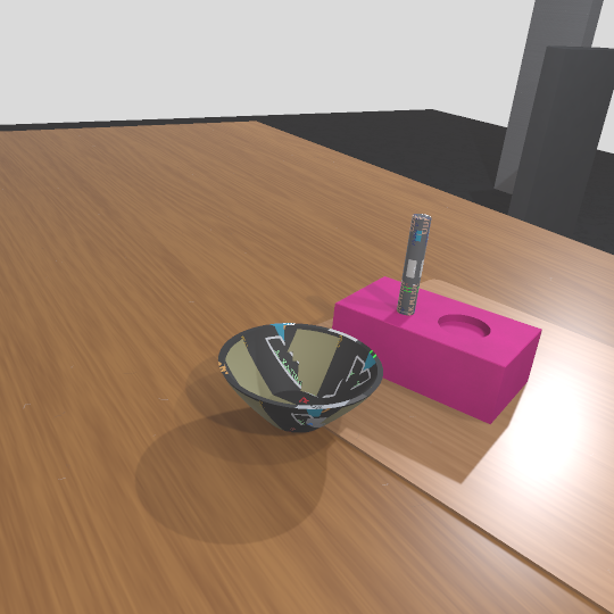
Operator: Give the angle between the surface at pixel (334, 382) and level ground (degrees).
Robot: 49
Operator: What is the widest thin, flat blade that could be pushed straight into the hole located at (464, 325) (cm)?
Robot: 3.2
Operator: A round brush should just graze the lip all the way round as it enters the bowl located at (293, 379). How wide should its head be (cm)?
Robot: 8.5
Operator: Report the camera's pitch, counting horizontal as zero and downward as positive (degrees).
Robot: 26
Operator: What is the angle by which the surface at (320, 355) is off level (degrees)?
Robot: 52
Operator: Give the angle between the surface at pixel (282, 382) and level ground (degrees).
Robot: 48
